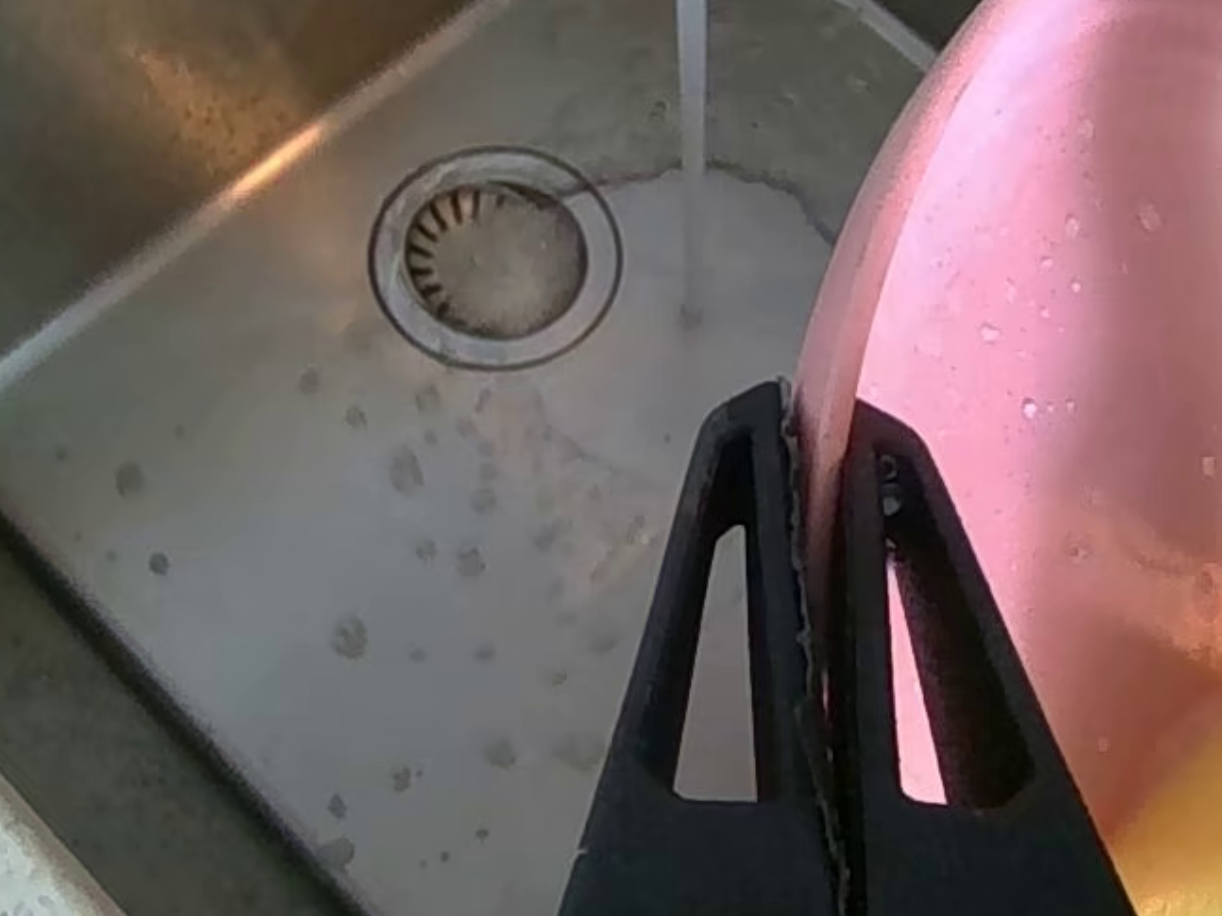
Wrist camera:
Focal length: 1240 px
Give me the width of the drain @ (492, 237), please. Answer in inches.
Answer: Approximately 4.7 inches
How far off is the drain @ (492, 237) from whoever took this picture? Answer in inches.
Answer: Approximately 23.7 inches
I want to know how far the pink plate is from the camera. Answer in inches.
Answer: Approximately 7.8 inches
